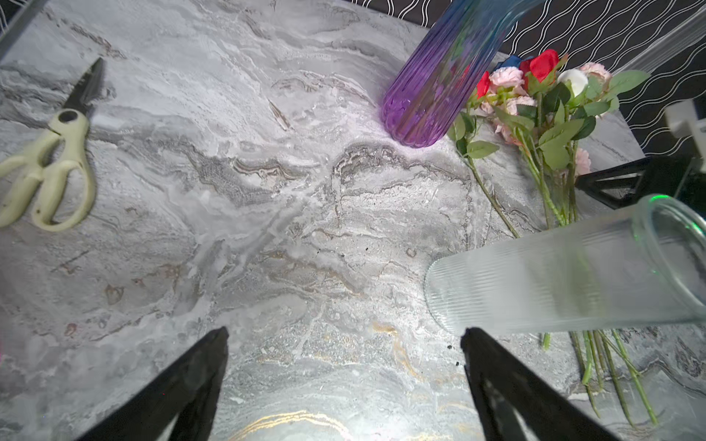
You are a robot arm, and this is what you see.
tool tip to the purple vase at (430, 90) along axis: 26.3cm
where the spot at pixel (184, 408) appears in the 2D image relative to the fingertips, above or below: below
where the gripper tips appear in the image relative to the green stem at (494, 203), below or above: below
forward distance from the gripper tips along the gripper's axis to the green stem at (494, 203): 28.0cm
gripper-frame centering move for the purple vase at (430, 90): right 10.5cm; up 7.1cm
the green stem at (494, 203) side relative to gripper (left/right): right
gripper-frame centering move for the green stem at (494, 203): right 23.2cm; down 7.9cm
